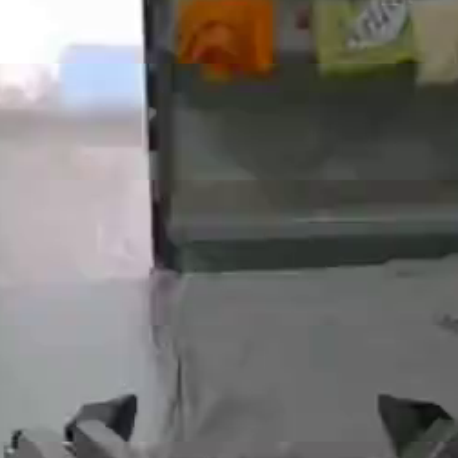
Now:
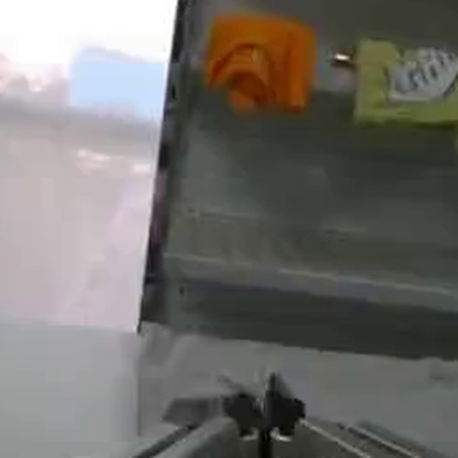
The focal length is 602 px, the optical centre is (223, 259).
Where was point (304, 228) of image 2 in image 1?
[296, 181]
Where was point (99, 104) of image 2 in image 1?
[89, 99]
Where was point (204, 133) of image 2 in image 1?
[188, 109]
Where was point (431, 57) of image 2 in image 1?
[382, 3]
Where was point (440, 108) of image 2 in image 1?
[396, 49]
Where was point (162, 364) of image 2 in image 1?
[171, 296]
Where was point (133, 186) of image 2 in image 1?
[130, 170]
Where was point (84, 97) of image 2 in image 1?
[74, 95]
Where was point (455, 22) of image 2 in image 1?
out of view
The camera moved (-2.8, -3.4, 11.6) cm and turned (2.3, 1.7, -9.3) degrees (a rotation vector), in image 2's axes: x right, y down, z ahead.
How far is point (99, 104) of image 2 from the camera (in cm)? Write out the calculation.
In image 1: (89, 99)
Lens distortion: small
Corrected for the turn = (89, 99) rotated by (-2.3, -1.7, 9.3) degrees = (97, 103)
Shift in x = 97 - 99 = -2 px, too small to triangulate
Depth by eye ≈ 157.9 cm
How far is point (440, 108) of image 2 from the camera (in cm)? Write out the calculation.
In image 1: (396, 49)
Lens distortion: small
Corrected for the turn = (396, 49) rotated by (-2.3, -1.7, 9.3) degrees = (404, 106)
Shift in x = 404 - 440 = -36 px
Pixels from centre = 404 - 223 = 181 px
Depth = (focal length · move right - pixels from centre · move ahead) / shift = (602 · (-2.8) - 181 · 11.6) / (-36) = (-1685.6 - 2099.6) / (-36) = -3785.2 / (-36) = 105.1 cm
